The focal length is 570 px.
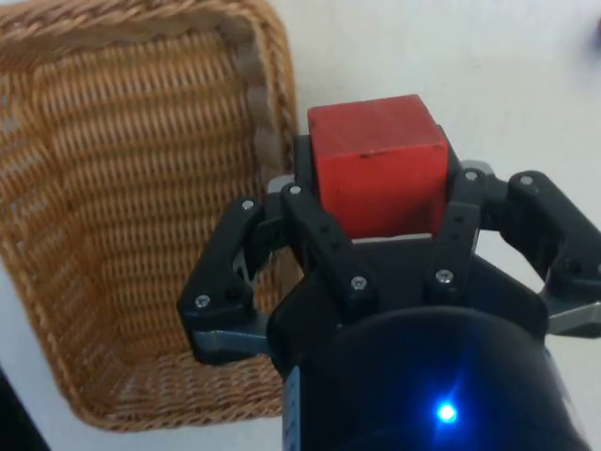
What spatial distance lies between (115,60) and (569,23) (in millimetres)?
270

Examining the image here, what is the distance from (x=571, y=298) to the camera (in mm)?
148

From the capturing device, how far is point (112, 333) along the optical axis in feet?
1.421

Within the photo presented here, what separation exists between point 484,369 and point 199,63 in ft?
0.911

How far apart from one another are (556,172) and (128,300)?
0.319m

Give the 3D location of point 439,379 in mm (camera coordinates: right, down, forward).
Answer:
(26, 27, 106)

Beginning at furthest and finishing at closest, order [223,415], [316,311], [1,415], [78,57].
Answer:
[1,415], [223,415], [78,57], [316,311]

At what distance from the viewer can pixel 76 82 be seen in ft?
1.116

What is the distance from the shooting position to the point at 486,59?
354mm

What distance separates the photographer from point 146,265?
0.407 meters

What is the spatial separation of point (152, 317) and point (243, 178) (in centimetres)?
13.7

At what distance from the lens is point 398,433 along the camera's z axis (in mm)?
98

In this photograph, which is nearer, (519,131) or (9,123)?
(9,123)

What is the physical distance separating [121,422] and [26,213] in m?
0.168

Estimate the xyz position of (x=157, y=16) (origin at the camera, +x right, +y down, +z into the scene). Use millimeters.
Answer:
(-69, -105, 276)

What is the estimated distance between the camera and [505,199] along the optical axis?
0.186 m

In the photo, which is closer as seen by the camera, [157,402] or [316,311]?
[316,311]

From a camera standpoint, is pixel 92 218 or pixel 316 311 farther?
pixel 92 218

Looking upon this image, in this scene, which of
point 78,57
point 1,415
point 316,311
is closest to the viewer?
point 316,311

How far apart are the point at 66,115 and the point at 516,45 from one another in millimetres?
276

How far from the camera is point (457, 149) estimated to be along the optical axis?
0.386 m

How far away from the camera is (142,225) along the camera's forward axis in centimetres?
39.1

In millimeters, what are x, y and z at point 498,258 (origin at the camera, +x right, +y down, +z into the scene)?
(149, 18, 435)
